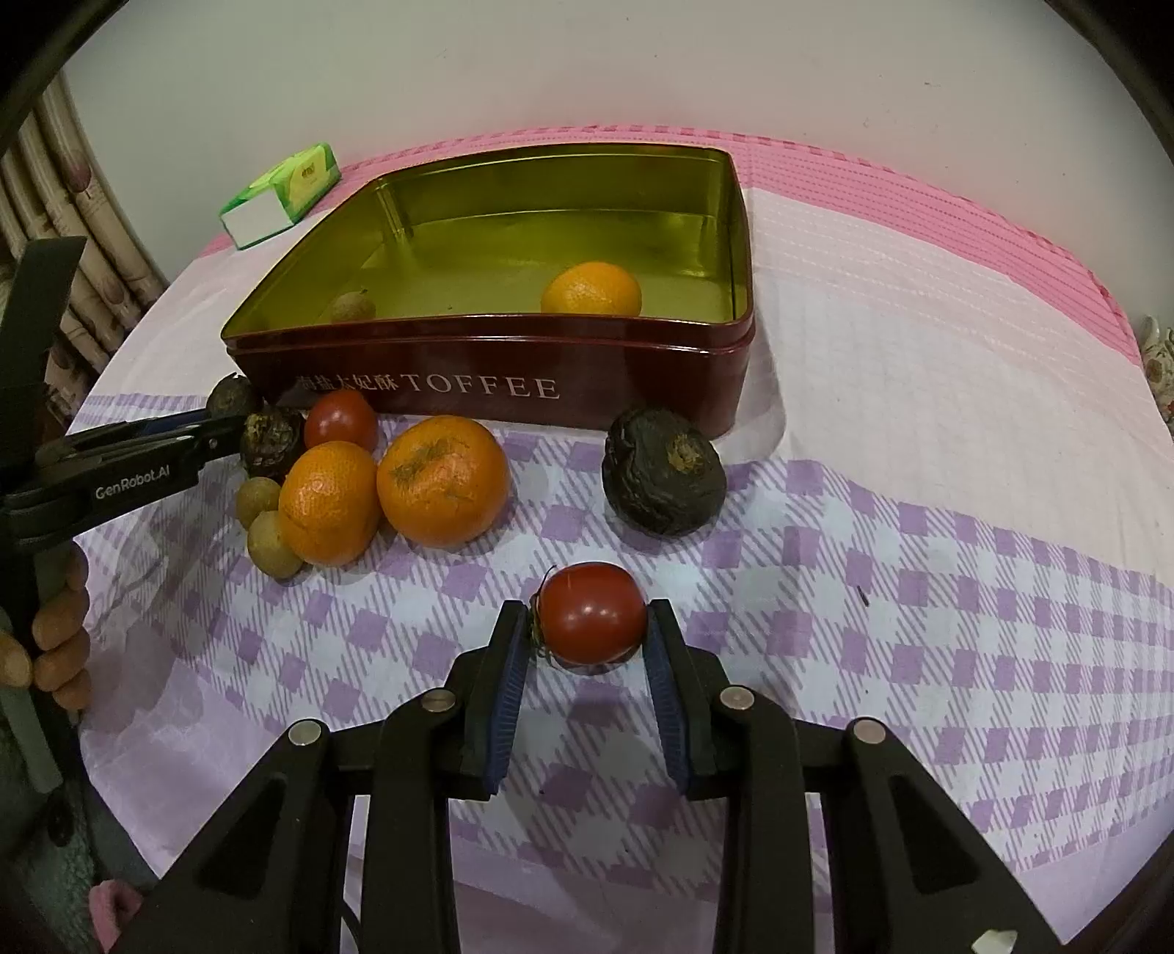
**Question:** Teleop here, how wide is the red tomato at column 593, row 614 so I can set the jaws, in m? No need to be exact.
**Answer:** I'd estimate 0.03 m.

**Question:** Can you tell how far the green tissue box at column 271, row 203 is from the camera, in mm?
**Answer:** Around 314 mm.

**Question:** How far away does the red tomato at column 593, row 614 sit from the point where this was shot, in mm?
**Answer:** Approximately 106 mm.

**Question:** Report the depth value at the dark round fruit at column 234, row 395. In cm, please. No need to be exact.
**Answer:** About 18 cm from the camera.

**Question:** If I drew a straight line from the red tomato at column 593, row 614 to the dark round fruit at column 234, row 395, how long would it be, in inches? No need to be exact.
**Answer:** My estimate is 8 in.

